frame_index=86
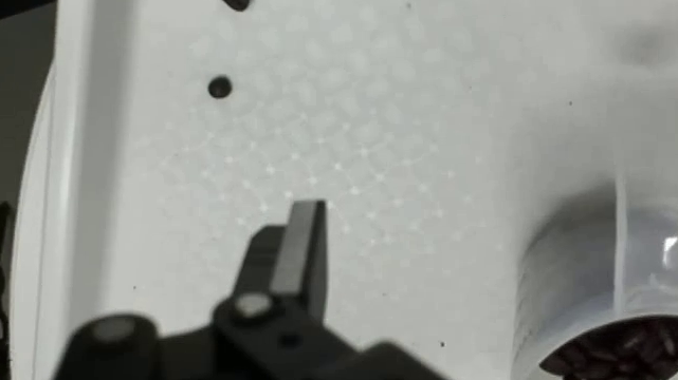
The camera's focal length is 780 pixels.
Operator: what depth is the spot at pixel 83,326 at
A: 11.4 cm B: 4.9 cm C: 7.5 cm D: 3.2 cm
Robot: A
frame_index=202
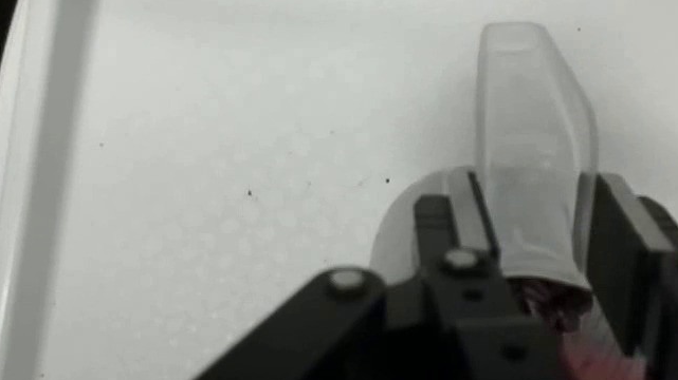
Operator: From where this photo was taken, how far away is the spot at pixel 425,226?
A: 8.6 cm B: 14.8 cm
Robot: B
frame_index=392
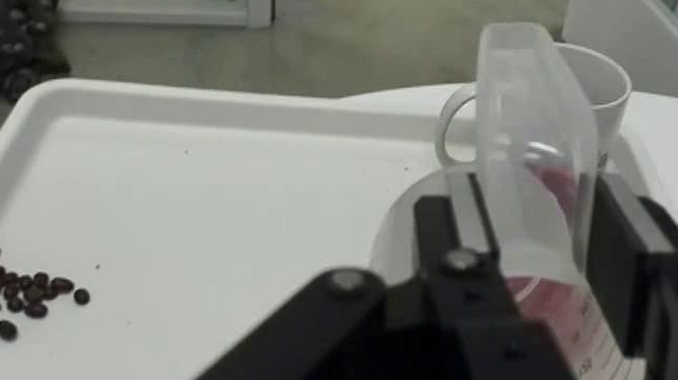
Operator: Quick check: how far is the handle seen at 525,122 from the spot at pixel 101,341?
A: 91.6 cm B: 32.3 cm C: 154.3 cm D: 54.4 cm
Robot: B
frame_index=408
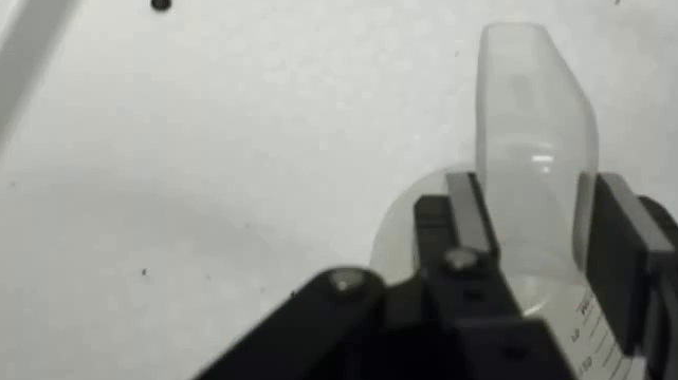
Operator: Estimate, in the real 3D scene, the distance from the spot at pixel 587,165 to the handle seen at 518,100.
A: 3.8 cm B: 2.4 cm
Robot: B
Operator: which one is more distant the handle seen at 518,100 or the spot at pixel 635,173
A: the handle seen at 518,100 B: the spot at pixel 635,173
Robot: B
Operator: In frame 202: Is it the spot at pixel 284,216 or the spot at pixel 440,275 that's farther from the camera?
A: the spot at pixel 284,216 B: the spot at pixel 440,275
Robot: A
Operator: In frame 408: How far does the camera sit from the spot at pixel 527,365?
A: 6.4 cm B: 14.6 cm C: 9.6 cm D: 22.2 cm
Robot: C
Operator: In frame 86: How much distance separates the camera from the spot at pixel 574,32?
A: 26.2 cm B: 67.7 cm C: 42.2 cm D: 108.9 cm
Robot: A
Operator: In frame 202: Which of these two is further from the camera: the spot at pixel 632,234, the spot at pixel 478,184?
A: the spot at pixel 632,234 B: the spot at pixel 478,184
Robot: B
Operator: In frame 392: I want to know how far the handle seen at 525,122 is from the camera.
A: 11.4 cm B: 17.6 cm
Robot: B
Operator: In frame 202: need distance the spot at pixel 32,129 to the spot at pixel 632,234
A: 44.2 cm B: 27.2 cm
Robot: B
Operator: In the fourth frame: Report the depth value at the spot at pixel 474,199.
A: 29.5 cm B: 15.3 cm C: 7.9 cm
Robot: B
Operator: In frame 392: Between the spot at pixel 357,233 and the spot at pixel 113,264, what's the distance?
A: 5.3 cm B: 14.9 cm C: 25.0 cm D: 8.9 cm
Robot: B
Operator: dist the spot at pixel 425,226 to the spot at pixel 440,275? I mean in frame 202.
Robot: 2.3 cm
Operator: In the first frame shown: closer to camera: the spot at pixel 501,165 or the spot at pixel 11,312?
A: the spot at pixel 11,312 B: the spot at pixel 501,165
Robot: B
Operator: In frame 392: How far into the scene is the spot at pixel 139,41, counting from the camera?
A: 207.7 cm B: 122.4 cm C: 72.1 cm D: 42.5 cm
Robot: A
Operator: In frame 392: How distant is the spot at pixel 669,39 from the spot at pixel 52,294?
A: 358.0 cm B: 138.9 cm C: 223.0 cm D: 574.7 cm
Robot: B
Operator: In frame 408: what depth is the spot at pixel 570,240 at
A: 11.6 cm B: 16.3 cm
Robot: B
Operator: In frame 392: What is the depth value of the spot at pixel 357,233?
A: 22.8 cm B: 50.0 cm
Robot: B
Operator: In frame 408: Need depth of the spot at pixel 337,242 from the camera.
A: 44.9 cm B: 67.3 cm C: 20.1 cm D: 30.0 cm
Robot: D
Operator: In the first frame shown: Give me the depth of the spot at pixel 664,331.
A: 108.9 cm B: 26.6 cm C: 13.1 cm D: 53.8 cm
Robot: B
